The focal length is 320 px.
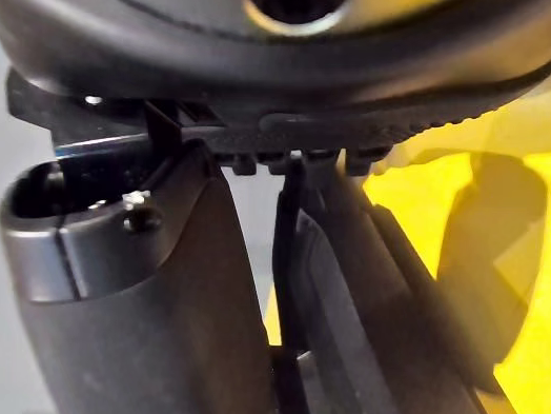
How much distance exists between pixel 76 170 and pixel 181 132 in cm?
2.4

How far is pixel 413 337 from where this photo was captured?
0.071 meters

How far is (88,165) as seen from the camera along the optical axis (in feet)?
0.201

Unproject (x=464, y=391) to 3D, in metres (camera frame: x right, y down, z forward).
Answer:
(0.039, 0.039, 0.068)

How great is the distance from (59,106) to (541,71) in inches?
3.67

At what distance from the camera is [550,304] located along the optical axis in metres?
0.113

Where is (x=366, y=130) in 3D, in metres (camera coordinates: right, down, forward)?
(0.021, -0.018, 0.076)

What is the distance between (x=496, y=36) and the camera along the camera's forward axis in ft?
0.175

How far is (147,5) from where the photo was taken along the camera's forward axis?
0.153 feet

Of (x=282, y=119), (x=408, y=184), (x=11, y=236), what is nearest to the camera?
(x=11, y=236)

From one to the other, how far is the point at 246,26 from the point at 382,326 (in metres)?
0.065

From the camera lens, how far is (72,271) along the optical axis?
4.9cm

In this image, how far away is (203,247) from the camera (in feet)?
0.216

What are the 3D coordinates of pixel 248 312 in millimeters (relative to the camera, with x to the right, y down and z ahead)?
(-7, 26, 78)

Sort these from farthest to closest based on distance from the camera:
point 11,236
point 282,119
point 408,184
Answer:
1. point 408,184
2. point 282,119
3. point 11,236

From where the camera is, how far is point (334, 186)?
0.097 m

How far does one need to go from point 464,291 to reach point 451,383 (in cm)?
7.1

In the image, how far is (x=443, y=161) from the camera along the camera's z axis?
0.451ft

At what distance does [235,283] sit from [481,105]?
66 mm

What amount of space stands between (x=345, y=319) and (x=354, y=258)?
0.049 ft

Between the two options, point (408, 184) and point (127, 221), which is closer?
point (127, 221)

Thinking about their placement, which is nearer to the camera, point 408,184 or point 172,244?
point 172,244
